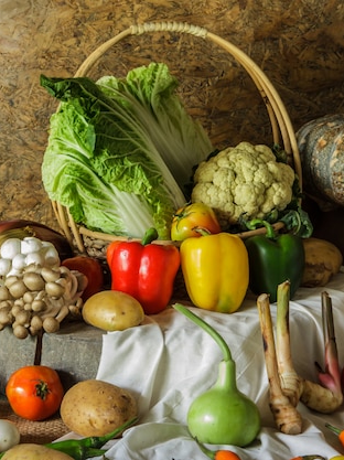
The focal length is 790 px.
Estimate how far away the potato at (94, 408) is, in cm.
247.7
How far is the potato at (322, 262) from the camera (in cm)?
322.1
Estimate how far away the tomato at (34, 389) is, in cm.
264.6
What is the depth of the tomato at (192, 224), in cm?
305.3
